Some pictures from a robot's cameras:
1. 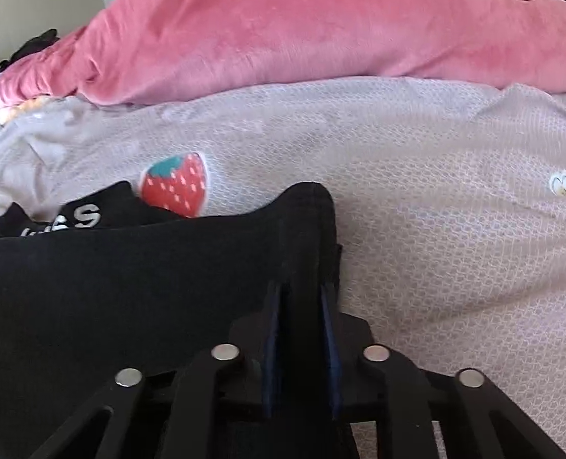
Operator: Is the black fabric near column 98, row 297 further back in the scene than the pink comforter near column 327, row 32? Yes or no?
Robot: no
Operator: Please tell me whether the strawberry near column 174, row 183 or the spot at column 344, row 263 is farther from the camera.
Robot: strawberry near column 174, row 183
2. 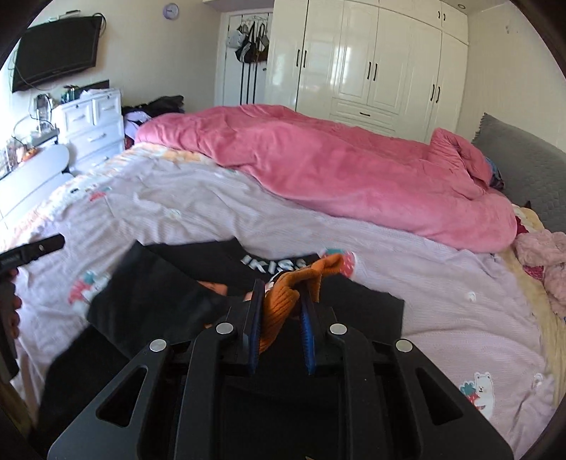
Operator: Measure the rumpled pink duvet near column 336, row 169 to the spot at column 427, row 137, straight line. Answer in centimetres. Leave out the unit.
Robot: 248.1
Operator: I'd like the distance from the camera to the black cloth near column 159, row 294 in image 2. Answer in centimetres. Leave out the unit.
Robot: 22.5
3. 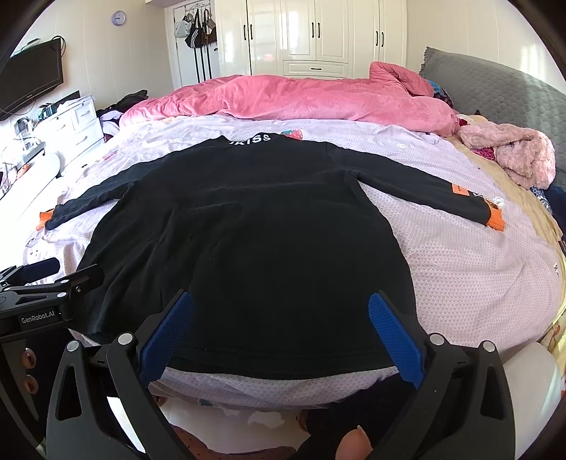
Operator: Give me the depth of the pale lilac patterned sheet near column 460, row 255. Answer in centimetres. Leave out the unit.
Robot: 20.4
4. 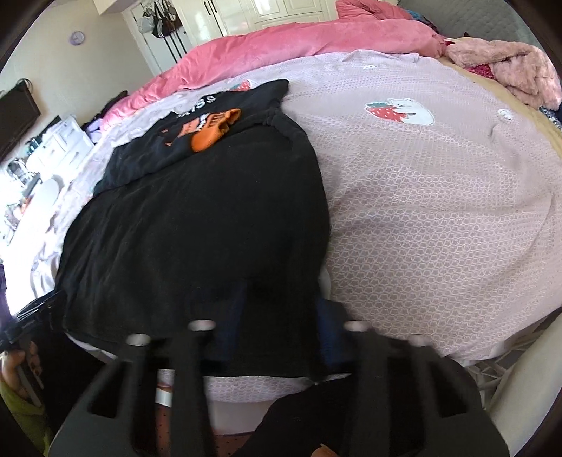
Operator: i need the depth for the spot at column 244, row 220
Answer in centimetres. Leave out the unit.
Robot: 15.2
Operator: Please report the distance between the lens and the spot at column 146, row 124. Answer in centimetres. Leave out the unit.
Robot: 46.0
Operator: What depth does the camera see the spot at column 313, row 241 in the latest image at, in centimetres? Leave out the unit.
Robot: 12.3
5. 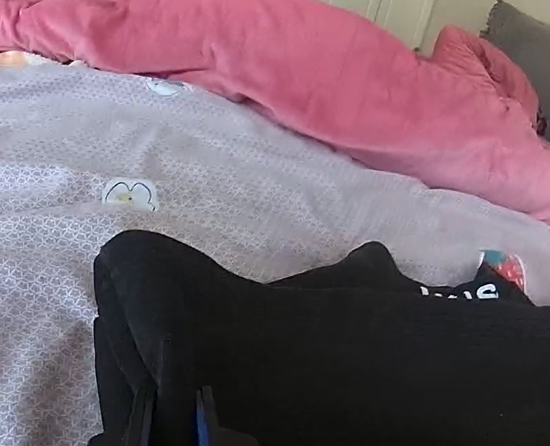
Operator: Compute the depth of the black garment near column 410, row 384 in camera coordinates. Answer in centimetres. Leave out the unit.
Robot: 16.8
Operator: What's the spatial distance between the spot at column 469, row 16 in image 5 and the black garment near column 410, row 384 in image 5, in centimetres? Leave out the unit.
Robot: 290.7
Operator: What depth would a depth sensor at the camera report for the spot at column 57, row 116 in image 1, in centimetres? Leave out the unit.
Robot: 33.3
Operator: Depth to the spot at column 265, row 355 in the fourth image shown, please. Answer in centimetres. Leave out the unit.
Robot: 10.4
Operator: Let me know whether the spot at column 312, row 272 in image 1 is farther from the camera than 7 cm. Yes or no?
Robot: yes
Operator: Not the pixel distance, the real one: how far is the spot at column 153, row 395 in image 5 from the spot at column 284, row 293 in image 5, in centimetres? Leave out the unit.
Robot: 8.4
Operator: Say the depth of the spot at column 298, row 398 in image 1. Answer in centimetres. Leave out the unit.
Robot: 9.1
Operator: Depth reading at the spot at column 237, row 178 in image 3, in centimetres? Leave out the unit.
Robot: 34.8
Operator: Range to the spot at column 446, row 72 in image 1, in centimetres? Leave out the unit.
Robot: 22.9
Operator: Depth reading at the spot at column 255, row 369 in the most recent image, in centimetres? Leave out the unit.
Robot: 14.1
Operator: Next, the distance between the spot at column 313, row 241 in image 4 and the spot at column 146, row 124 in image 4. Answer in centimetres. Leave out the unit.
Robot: 59.3
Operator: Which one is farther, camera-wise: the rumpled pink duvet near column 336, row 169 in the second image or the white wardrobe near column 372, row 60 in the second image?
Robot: white wardrobe
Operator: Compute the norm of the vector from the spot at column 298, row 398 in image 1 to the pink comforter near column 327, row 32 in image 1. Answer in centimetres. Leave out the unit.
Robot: 25.5
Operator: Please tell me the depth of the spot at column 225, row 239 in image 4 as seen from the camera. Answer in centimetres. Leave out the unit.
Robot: 14.9
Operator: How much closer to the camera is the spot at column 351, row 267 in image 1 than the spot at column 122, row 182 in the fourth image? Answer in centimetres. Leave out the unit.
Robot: 13.5
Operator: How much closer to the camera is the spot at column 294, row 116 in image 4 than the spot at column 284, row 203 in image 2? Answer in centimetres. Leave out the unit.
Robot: 20.9
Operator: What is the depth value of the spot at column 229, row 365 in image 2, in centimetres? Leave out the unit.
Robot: 6.0
